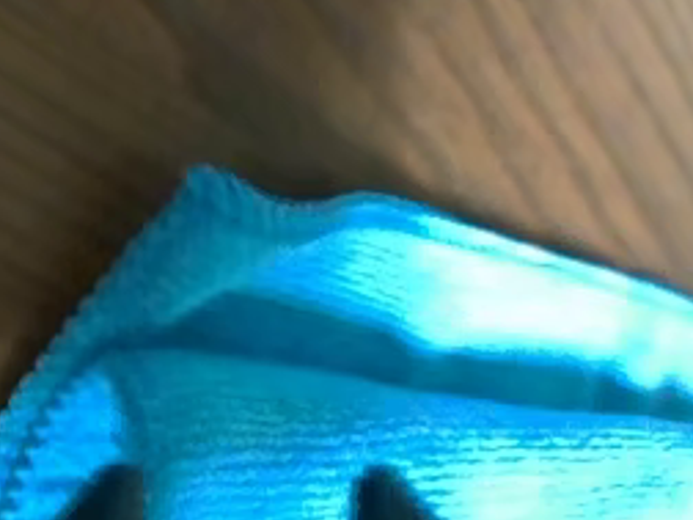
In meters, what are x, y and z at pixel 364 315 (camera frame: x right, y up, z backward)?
(0.002, -0.009, -0.155)

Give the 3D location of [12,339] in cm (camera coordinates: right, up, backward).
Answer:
(-4.5, -1.1, -11.6)

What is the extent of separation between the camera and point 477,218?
0.179m

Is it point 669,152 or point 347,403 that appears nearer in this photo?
point 347,403

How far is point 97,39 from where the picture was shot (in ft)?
0.367

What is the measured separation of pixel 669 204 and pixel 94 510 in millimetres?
186

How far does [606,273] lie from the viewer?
213 mm

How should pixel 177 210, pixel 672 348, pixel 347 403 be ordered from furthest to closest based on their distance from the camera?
pixel 672 348, pixel 347 403, pixel 177 210

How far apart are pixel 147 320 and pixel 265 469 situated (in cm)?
2.8

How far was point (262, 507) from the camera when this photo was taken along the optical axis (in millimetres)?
133

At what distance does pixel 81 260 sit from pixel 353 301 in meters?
0.049

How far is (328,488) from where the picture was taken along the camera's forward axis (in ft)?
0.464

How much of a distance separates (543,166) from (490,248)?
0.079 feet

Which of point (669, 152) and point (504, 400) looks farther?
point (669, 152)

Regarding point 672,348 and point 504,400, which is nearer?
point 504,400

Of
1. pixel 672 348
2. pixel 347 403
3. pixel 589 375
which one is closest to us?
pixel 347 403

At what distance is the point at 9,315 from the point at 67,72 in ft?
0.107

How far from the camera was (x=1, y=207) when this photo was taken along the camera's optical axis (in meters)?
0.109

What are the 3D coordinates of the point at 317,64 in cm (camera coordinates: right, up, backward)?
(-0.5, 3.1, -13.9)

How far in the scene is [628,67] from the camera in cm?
20.2

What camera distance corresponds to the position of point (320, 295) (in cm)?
14.6

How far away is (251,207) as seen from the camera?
133 millimetres

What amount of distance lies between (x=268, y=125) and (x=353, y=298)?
0.034 meters
